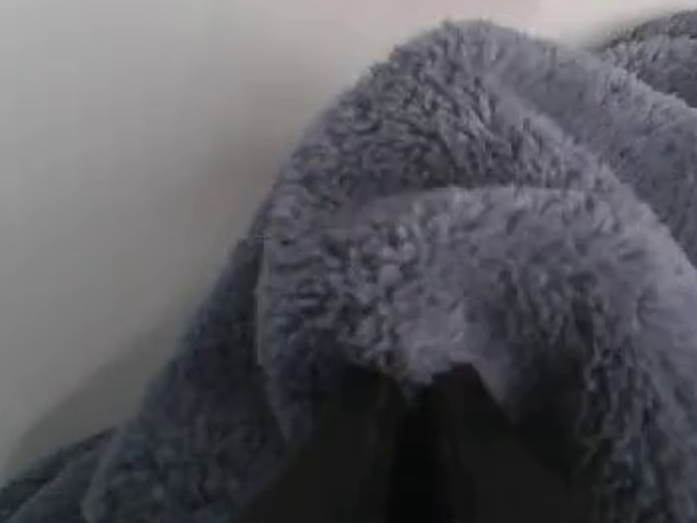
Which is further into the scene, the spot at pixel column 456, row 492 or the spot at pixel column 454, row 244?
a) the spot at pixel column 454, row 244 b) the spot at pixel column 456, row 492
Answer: a) the spot at pixel column 454, row 244
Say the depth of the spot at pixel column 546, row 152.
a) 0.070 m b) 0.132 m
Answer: b) 0.132 m
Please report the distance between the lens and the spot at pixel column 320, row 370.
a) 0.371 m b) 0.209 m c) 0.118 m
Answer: c) 0.118 m
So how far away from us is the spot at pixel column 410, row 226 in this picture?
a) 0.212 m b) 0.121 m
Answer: b) 0.121 m
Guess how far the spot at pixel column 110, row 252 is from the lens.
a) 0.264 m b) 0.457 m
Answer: a) 0.264 m
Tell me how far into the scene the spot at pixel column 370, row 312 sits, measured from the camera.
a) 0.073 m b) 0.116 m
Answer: b) 0.116 m
